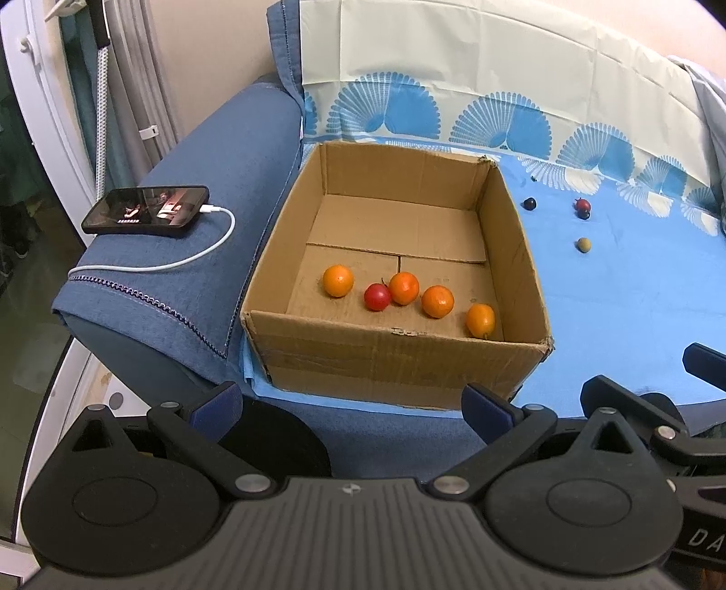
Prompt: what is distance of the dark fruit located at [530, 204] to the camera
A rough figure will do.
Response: 58 centimetres

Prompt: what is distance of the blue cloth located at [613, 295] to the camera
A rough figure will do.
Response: 46 centimetres

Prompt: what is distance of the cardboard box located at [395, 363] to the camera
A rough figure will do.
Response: 30 centimetres

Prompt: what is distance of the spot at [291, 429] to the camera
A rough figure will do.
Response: 35 centimetres

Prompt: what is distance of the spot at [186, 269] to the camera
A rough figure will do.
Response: 31 centimetres

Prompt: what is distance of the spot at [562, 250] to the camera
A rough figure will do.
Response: 52 centimetres

